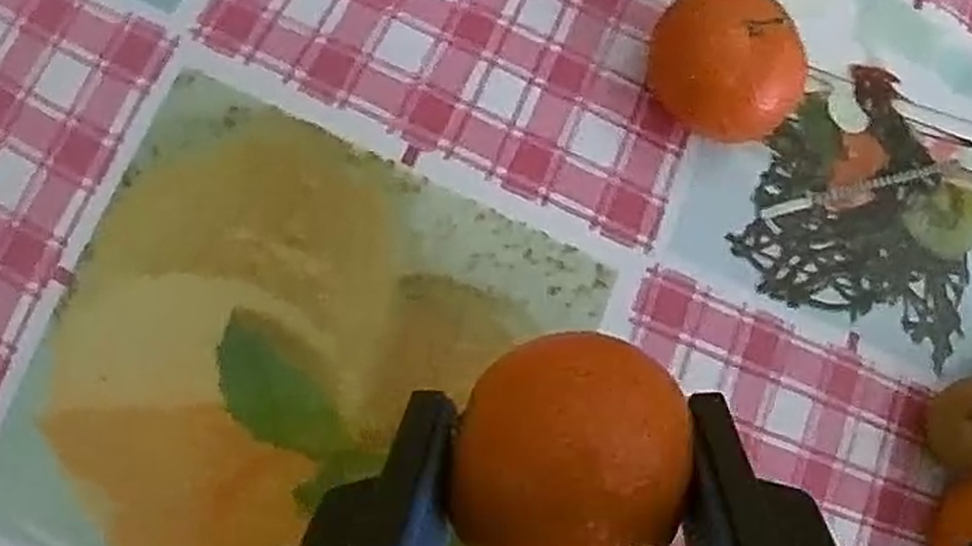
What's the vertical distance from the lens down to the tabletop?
About 17.8 cm
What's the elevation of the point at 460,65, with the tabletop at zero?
About 0.0 cm
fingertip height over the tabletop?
About 4.8 cm
